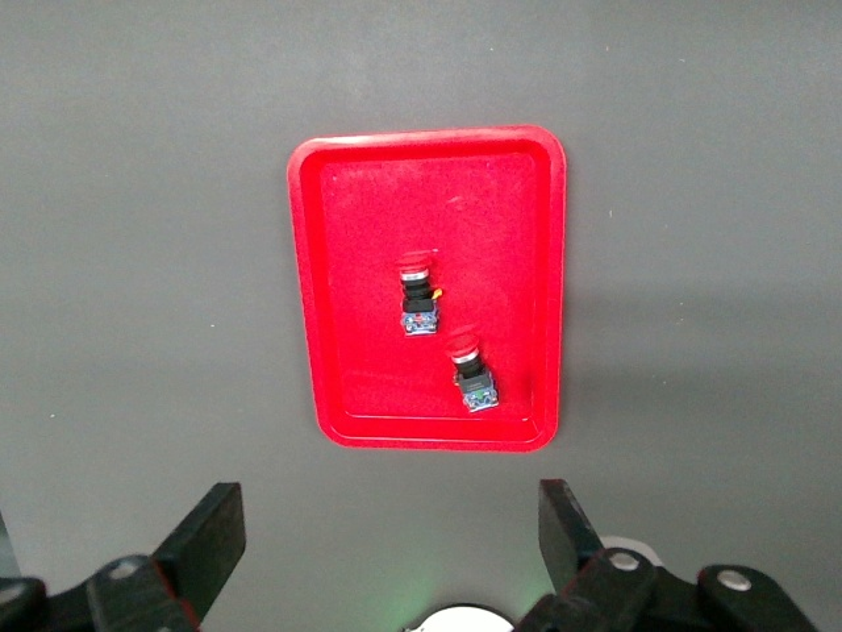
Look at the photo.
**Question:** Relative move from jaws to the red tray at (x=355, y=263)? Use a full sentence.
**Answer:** The move that takes the tool tip to the red tray at (x=355, y=263), in its own frame, is 0.064 m left, 0.090 m up and 0.389 m forward.

